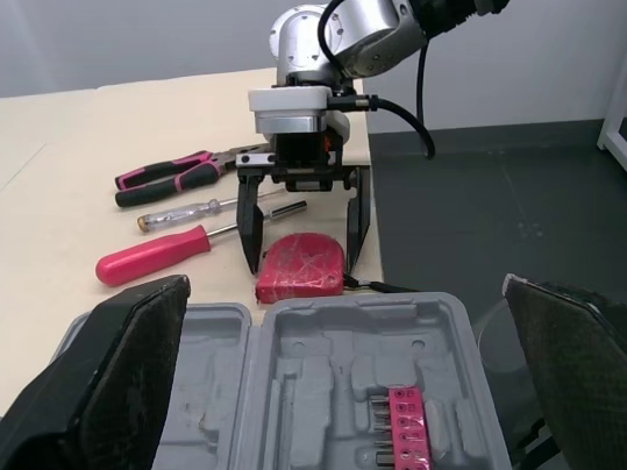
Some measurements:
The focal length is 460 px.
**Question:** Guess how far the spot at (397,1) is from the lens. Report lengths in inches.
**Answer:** Approx. 12.7 inches.

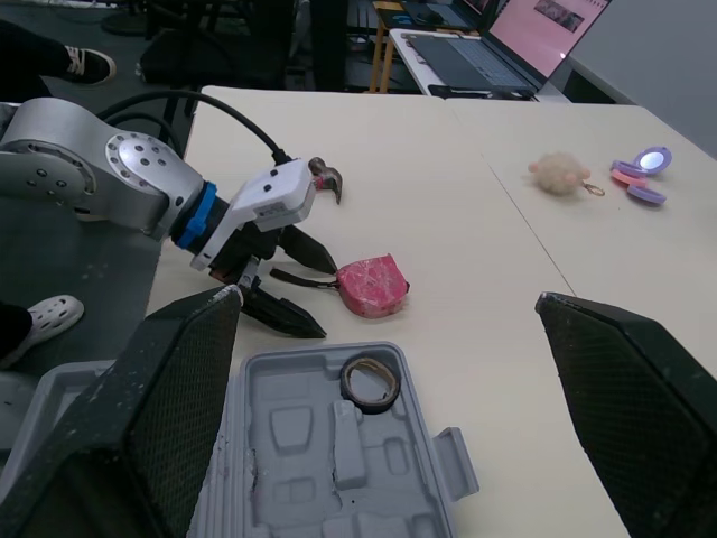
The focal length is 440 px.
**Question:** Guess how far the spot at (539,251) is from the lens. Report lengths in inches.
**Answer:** Approx. 18.6 inches.

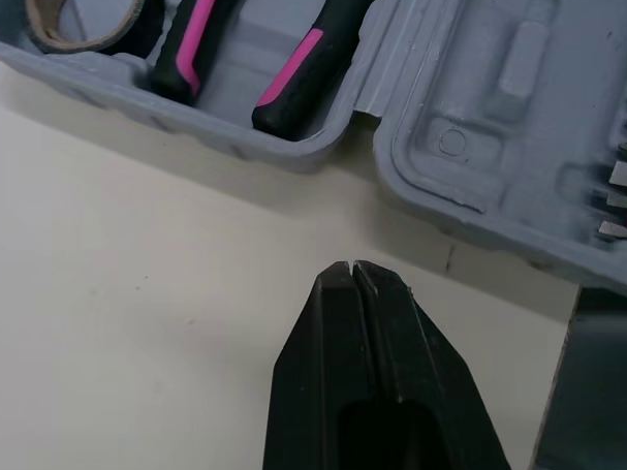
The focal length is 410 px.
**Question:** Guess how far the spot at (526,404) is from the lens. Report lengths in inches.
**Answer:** Approx. 4.3 inches.

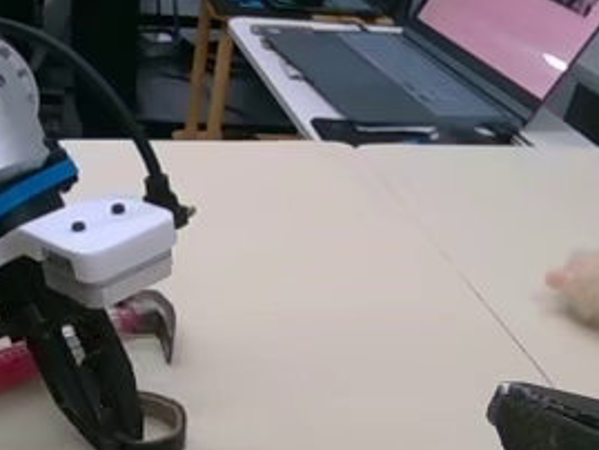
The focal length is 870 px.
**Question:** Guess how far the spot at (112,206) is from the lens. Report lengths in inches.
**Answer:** Approx. 14.4 inches.

